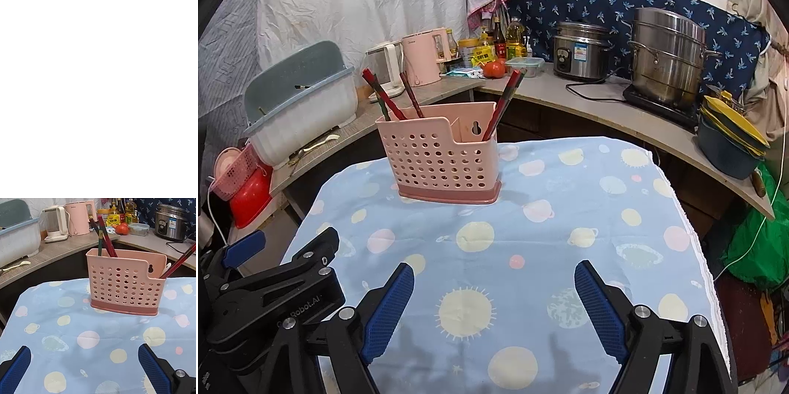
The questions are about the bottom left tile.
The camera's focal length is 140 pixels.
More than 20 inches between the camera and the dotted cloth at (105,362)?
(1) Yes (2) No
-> (2) No
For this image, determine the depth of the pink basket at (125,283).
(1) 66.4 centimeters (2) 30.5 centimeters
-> (2) 30.5 centimeters
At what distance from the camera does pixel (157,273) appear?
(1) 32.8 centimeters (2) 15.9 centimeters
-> (1) 32.8 centimeters
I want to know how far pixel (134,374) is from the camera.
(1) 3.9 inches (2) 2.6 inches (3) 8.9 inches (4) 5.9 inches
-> (3) 8.9 inches
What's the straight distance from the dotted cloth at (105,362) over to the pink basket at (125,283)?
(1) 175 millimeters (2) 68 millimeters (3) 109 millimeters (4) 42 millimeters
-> (1) 175 millimeters
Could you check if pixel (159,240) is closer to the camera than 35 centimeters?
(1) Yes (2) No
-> (2) No
